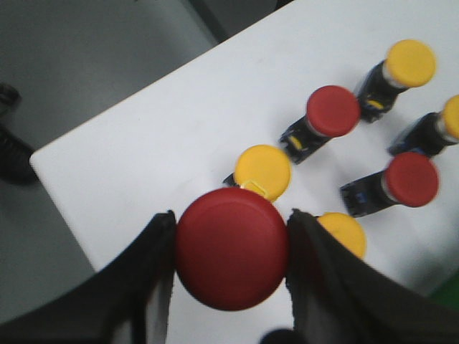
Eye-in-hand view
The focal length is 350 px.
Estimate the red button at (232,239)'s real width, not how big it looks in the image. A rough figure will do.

4 cm

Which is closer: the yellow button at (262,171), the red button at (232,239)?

The red button

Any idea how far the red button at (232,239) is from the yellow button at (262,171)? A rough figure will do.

12 cm

